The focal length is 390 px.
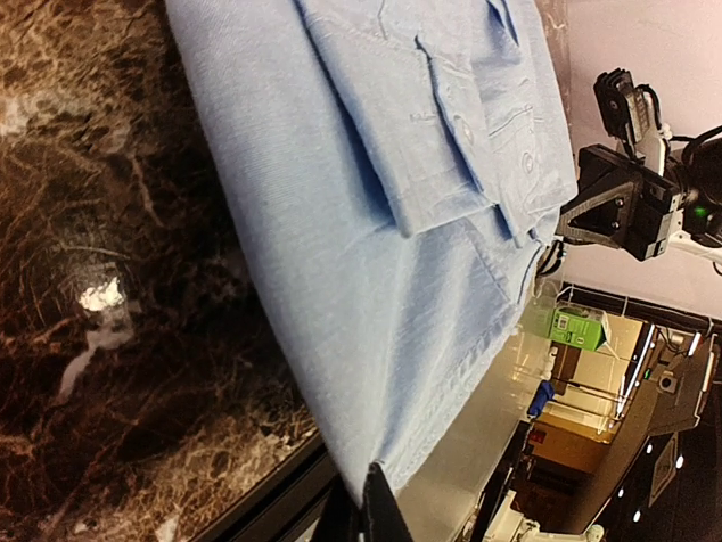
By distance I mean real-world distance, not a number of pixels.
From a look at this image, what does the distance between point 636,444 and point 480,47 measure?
599.5 centimetres

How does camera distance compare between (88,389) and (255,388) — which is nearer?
(88,389)

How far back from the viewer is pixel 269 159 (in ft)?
0.307

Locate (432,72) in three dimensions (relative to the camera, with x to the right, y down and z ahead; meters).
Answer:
(0.031, -0.084, 0.150)

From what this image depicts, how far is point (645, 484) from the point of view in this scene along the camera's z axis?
379.7 cm

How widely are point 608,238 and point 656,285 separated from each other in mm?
557

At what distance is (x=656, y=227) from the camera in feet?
0.815

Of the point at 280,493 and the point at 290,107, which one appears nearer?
the point at 290,107

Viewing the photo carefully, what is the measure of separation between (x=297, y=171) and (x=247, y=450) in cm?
9.5

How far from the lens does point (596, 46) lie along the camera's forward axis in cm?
54.9

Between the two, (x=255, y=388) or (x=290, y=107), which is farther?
(x=255, y=388)

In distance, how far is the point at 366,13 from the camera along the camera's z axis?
11.7 centimetres

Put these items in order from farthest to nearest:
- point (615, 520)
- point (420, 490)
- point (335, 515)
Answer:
point (615, 520)
point (420, 490)
point (335, 515)

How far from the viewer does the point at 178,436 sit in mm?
99

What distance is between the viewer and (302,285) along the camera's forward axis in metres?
0.107

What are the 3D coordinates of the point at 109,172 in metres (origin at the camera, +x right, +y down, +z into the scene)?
(-0.055, -0.022, 0.072)

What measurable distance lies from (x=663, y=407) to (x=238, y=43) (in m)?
1.103

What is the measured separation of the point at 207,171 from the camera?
92 mm

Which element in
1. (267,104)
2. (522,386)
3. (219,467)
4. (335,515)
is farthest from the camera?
(522,386)

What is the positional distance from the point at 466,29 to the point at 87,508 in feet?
0.827

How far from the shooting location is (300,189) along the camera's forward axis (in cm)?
10.2

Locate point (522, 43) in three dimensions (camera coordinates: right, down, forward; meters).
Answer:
(0.115, -0.160, 0.228)
